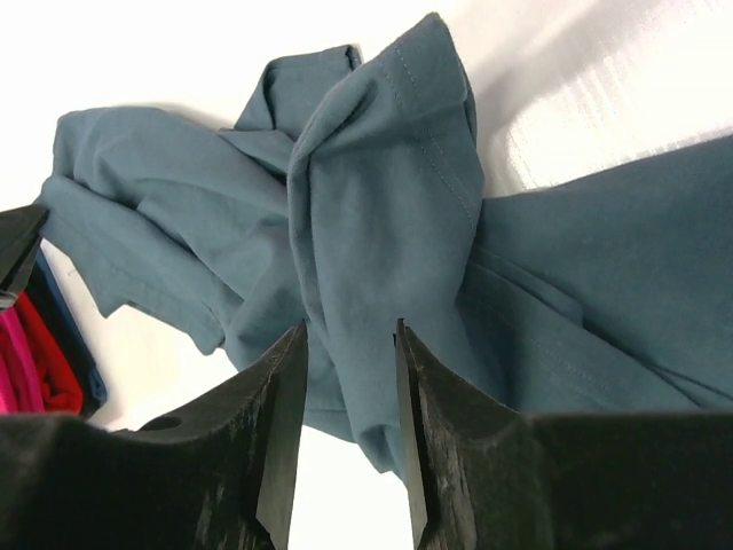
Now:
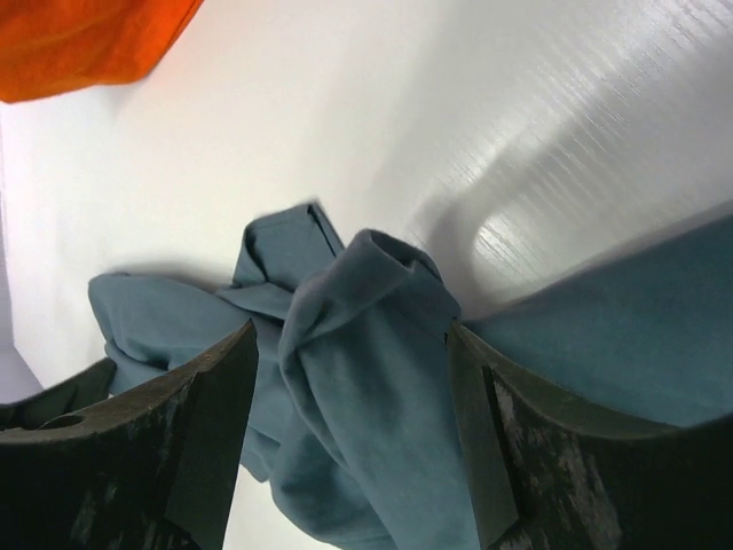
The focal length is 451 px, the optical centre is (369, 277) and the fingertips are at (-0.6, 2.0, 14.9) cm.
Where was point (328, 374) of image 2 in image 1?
[335, 199]
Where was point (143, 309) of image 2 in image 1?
[130, 135]
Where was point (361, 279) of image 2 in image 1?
[420, 69]
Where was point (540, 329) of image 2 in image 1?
[565, 215]
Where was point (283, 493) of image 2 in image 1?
[239, 342]
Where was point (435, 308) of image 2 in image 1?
[462, 168]
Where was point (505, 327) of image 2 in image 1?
[532, 205]
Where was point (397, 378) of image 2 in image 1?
[405, 224]
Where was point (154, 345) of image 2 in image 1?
[129, 176]
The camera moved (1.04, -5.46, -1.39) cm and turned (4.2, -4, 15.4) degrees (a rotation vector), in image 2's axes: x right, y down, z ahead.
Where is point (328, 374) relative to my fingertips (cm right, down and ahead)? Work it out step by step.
In image 1: (335, 199)
Lens distortion: small
Without the rotation = (335, 199) rotated by (-4.2, 4, -15.4) degrees = (352, 240)
Parallax in y = 240 − 374 = -134 px
Pixels from centre = 240 − 277 = -37 px
Depth = (focal length × move down − pixels from centre × move ahead) / parallax = (451 × (-5.46) − (-37) × (-1.39)) / (-134) = (-2462.46 − 51.43) / (-134) = -2513.89 / (-134) = 18.8 cm
Right of the camera = (x − centre x) × depth / focal length = (328 − 369) × 18.8 / 451 = -1.7 cm
Down from the camera = (y − centre y) × depth / focal length = (374 − 277) × 18.8 / 451 = 4.0 cm
From the fingertips = (right, down, depth) − fingertips = (-1.7, 4.0, 18.8) − (-0.6, 2.0, 14.9) = (-1.1, 2.0, 3.9) cm
Would the fingertips close on that exact spot? no
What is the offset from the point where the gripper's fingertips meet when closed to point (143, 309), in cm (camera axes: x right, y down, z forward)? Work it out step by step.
In image 1: (130, 135)
Lens distortion: small
Without the rotation = (130, 135) rotated by (-4.2, 4, -15.4) degrees = (149, 235)
Parallax in y = 235 − 309 = -74 px
Pixels from centre = 235 − 277 = -42 px
Depth = (focal length × move down − pixels from centre × move ahead) / parallax = (451 × (-5.46) − (-42) × (-1.39)) / (-74) = (-2462.46 − 58.38) / (-74) = -2520.84 / (-74) = 34.1 cm
Right of the camera = (x − centre x) × depth / focal length = (143 − 369) × 34.1 / 451 = -17.1 cm
Down from the camera = (y − centre y) × depth / focal length = (309 − 277) × 34.1 / 451 = 2.4 cm
From the fingertips = (right, down, depth) − fingertips = (-17.1, 2.4, 34.1) − (-0.6, 2.0, 14.9) = (-16.5, 0.4, 19.2) cm
Would the fingertips close on that exact spot? no
